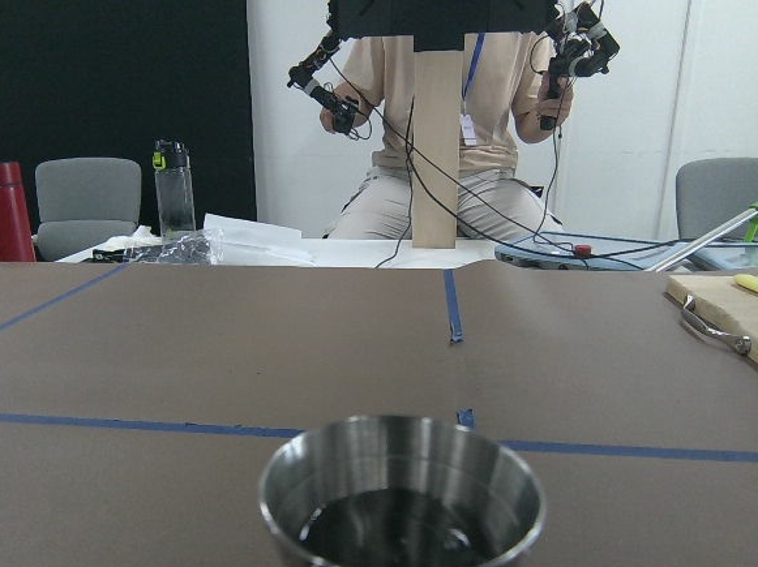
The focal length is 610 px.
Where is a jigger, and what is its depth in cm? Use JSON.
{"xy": [398, 489], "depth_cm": 12.3}
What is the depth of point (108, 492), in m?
0.303
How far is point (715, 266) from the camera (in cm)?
103.0
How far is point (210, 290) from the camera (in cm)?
64.8
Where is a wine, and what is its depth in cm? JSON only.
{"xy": [398, 536], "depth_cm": 12.1}
